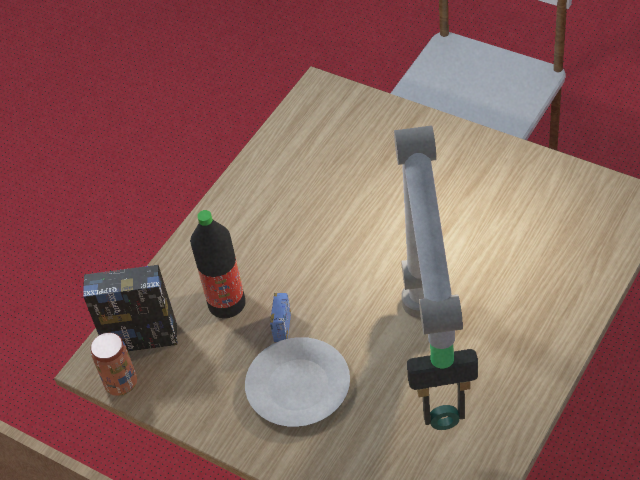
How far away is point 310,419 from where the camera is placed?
8.922 feet

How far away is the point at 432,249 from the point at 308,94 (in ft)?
3.69

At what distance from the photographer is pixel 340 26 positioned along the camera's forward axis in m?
4.76

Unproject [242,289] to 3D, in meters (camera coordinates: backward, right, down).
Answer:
(-2.914, -0.175, 0.112)

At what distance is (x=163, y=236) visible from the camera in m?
4.19

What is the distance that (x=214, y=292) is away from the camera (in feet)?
9.37

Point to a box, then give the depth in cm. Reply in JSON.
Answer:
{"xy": [280, 317], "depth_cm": 282.2}

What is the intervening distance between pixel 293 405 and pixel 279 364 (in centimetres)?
11.2

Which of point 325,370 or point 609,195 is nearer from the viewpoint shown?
point 325,370

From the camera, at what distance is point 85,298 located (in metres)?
2.73

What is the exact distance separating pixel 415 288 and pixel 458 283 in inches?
6.29

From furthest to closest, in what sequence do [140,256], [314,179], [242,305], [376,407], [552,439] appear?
[140,256] → [552,439] → [314,179] → [242,305] → [376,407]

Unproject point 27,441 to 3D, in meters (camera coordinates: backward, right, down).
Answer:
(-2.392, -0.544, 0.375)

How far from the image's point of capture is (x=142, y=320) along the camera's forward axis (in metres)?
2.81

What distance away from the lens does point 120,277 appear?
2.75 m

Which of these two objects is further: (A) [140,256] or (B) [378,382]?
(A) [140,256]

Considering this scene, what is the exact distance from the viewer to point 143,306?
2.77 metres

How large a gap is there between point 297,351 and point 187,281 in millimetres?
344
